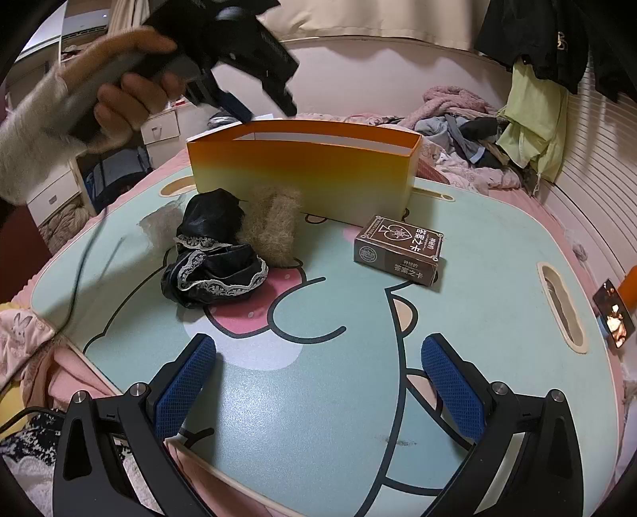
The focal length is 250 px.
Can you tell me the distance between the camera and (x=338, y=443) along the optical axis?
81mm

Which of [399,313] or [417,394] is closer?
[417,394]

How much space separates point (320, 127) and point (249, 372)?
0.284m

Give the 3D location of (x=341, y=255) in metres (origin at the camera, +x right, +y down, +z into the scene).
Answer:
(0.017, -0.010, 0.172)

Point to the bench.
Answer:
[477, 318]

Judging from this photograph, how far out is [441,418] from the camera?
84mm

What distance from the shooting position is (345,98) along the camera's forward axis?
116.0 centimetres

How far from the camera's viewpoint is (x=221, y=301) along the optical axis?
13.7cm

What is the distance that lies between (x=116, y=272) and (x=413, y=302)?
0.779ft

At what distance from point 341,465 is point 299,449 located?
18 millimetres

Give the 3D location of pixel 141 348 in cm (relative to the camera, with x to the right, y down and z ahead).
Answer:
(-10.2, 4.5, 10.8)

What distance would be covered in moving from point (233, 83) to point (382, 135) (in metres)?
1.380

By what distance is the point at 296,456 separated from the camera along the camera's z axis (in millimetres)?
76

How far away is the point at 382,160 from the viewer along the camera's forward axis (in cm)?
15.7

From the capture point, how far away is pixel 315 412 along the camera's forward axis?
0.302 feet

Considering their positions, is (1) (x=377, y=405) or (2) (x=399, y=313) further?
(2) (x=399, y=313)

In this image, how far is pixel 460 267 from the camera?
0.527 ft

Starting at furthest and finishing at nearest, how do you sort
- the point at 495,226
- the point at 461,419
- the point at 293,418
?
the point at 495,226
the point at 293,418
the point at 461,419
